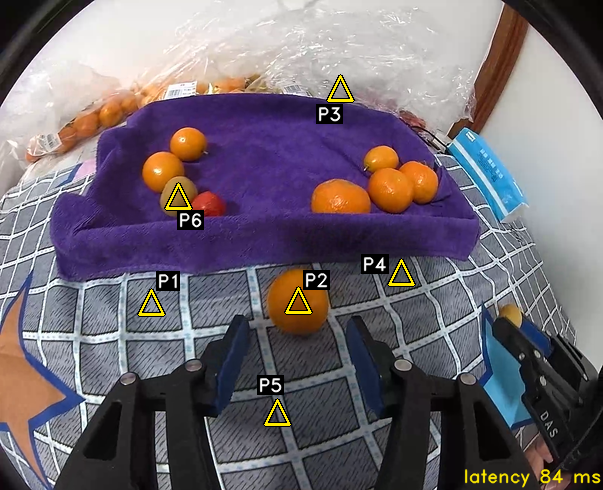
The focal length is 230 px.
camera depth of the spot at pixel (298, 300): 11 cm
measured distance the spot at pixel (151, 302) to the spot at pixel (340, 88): 33 cm
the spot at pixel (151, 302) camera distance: 12 cm
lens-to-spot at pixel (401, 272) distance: 16 cm
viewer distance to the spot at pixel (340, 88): 25 cm
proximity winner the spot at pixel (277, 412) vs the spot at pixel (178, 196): the spot at pixel (277, 412)
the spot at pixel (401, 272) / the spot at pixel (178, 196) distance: 17 cm
